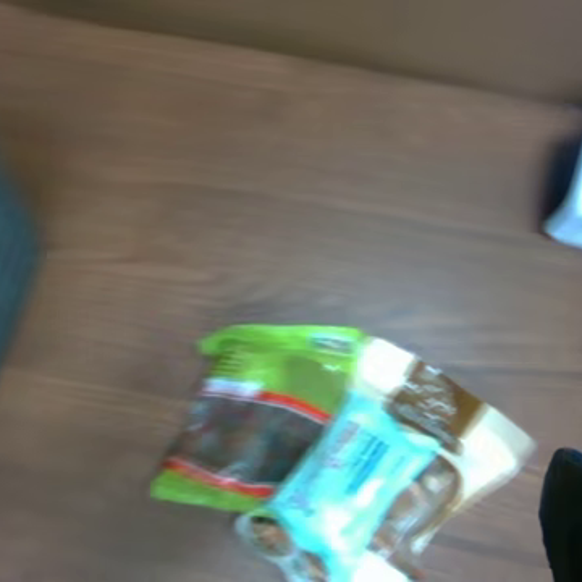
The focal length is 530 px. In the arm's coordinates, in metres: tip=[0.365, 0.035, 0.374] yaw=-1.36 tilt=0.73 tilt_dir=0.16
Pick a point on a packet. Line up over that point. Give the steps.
Packet: pixel (274, 390)
Where the gripper would land: (236, 448)
Gap right in the picture ≈ 0.030 m
Gap up in the picture ≈ 0.046 m
Picture right, in the arm's axes = (cos(yaw), sin(yaw)) = (cos(-1.36), sin(-1.36)) = (0.209, -0.978)
Picture up, in the arm's axes = (-sin(yaw), cos(yaw)) = (0.978, 0.209)
Move = gap right · picture right + gap up · picture up = 0.030 · (0.209, -0.978) + 0.046 · (0.978, 0.209) = (0.051, -0.020) m
New position = tip + move = (0.365, 0.035) + (0.051, -0.020) = (0.416, 0.015) m
Length of the move = √(0.051² + (-0.020)²) = 0.055 m
Lined up to begin with (within 0.02 m)? 0.055 ≥ 0.02, so no
